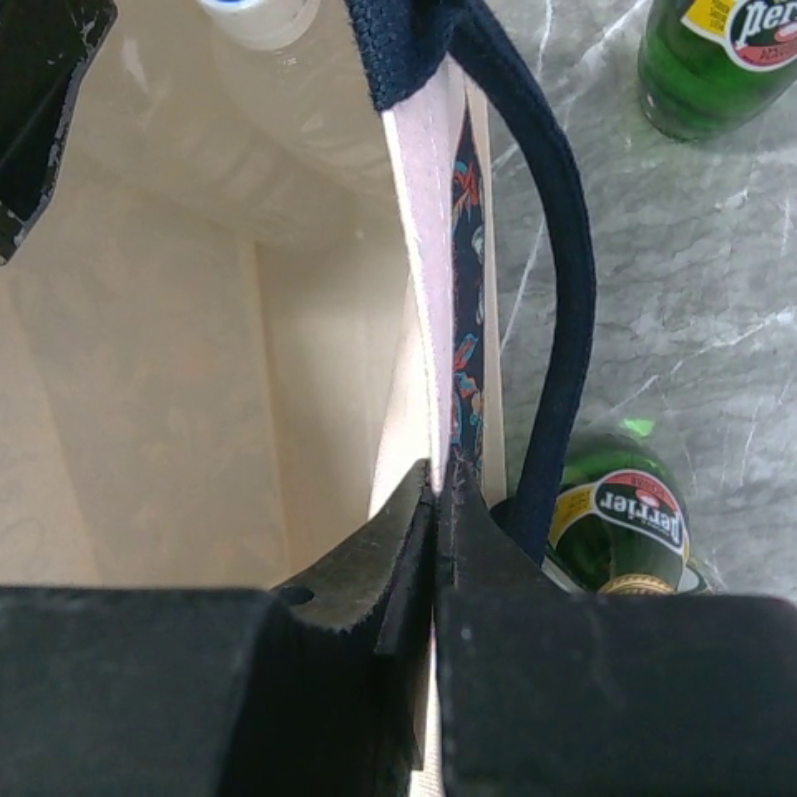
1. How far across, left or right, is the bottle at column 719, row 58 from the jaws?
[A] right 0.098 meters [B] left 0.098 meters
[A]
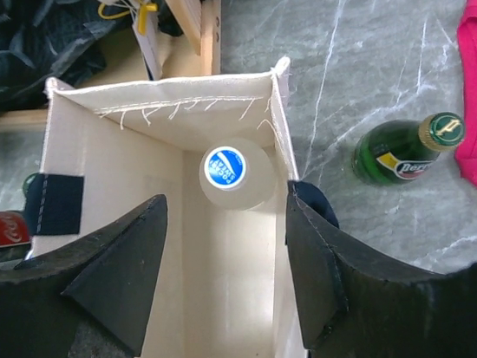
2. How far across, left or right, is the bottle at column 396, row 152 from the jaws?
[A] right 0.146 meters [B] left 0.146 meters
[A]
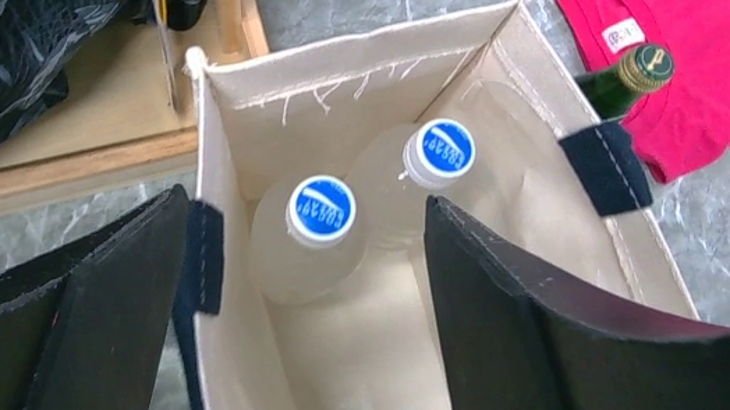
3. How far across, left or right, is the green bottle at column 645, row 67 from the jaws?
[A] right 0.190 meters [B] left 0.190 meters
[A]
